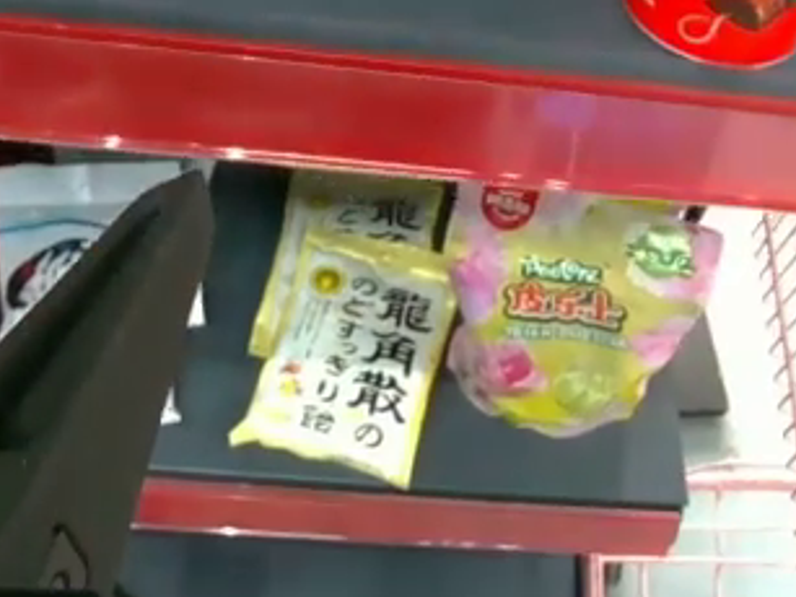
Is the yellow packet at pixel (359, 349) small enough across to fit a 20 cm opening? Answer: Yep.
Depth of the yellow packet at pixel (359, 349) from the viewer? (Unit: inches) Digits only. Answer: 25.3
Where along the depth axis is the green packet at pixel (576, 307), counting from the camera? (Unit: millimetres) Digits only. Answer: 561
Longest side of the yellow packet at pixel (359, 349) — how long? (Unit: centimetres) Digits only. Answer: 17.9
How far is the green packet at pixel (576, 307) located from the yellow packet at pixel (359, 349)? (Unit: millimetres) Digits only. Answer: 178
